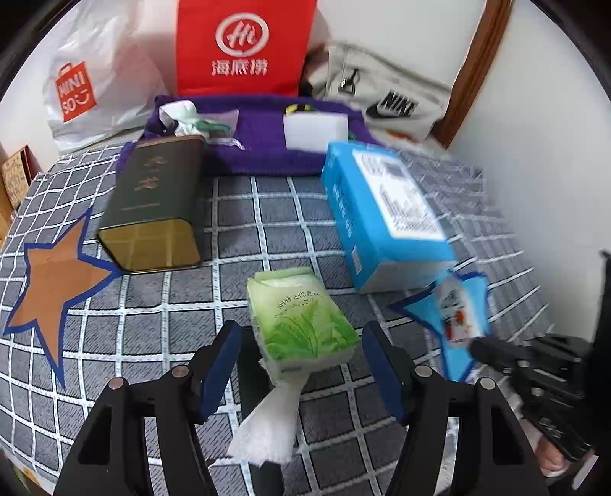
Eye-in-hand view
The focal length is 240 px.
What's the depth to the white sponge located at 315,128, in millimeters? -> 248 millimeters
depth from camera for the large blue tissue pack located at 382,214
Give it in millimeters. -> 175 millimeters
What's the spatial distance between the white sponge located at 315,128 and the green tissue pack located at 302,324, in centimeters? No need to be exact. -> 23 centimeters
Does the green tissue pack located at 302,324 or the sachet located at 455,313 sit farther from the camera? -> the sachet
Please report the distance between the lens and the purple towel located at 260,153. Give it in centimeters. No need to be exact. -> 23 centimeters
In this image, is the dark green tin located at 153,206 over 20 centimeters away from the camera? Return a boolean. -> false
